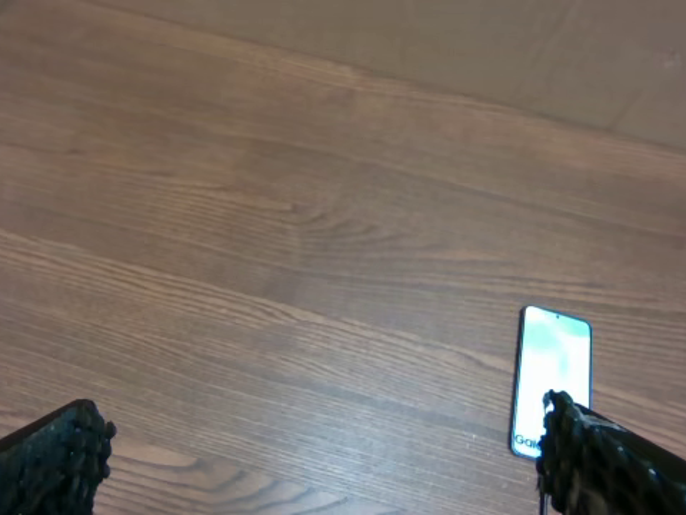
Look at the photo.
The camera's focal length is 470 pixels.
Looking at this photo, is the spot at <222, 306> farther from the camera than the spot at <628, 454>? (yes/no)
Answer: Yes
closest to cam between the spot at <116, 374> and the spot at <652, 341>?
Answer: The spot at <116, 374>
What's the z-distance of the spot at <207, 438> from the camera?
Answer: Roughly 413 millimetres
In this photo, does the spot at <327, 318> lie less than 900 millimetres from the point the shot was taken from? (yes/no)
Answer: Yes
Can you tell how far the spot at <242, 342> is from the camera?
Answer: Roughly 457 millimetres
Estimate how far the spot at <242, 342> lies from the spot at <327, 318> in the physical scene.
Answer: Roughly 90 millimetres
